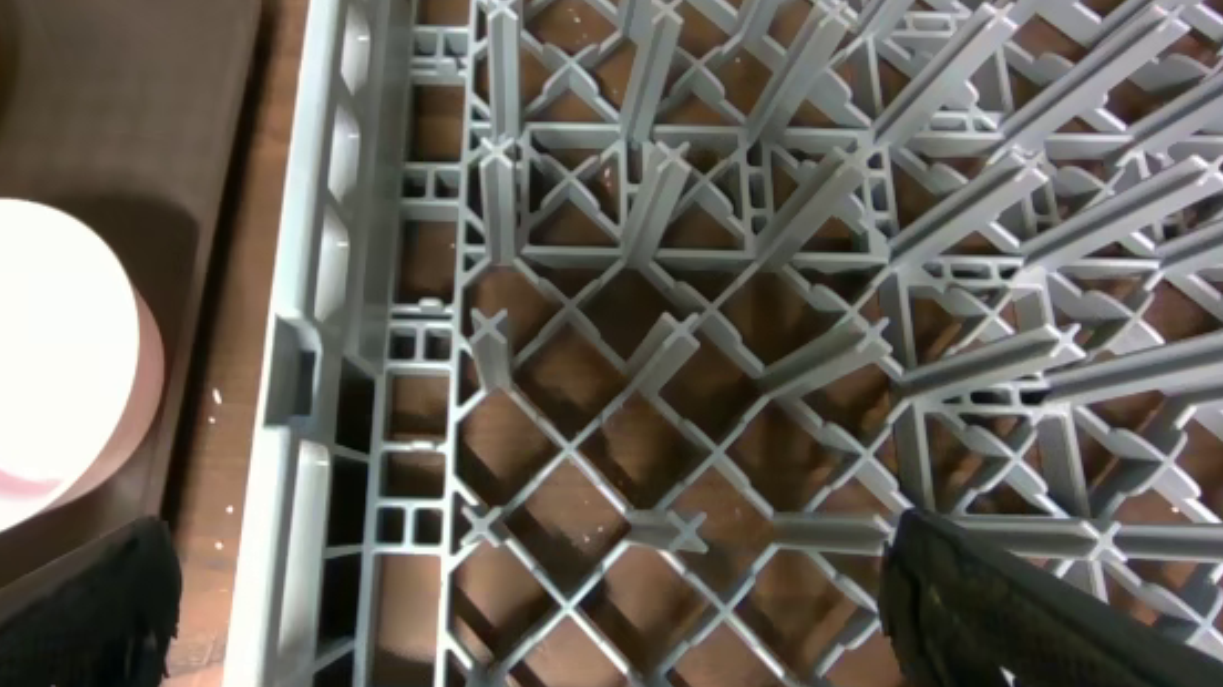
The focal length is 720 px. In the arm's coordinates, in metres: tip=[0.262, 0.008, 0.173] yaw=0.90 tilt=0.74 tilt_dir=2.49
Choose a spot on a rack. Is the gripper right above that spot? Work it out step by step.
Rack: at (747, 209)
Spot straight below the gripper: (525, 558)
Gap right in the picture: about 0.089 m
Gap up in the picture: about 0.134 m
Picture right, in the arm's axes = (cos(yaw), sin(yaw)) = (cos(0.90), sin(0.90)) = (0.622, 0.783)
Picture up, in the arm's axes = (-sin(yaw), cos(yaw)) = (-0.783, 0.622)
Move = gap right * picture right + gap up * picture up = 0.089 * (0.622, 0.783) + 0.134 * (-0.783, 0.622) = (-0.050, 0.153) m
Target = tip + move = (0.262, 0.008) + (-0.050, 0.153) = (0.212, 0.161) m
Distance to move = sqrt((-0.050)^2 + 0.153^2) = 0.161 m
Lined up (within 0.02 m)? 0.161 >= 0.02, so no
